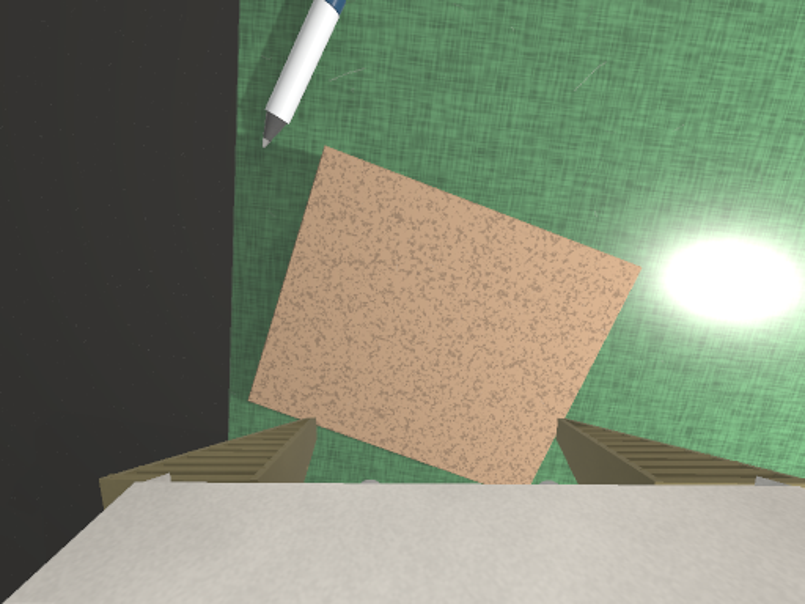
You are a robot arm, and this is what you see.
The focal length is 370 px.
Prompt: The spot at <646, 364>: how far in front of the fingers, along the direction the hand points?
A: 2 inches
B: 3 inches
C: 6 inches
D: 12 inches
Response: C

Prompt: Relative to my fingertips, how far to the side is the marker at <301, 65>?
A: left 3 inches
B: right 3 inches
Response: A

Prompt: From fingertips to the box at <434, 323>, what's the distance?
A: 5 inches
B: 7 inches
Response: A

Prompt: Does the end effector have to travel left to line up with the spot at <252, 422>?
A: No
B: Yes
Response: B

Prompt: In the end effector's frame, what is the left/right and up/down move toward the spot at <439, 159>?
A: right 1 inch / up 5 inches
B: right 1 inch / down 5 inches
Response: A

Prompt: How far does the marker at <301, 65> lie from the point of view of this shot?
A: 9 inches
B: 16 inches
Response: A

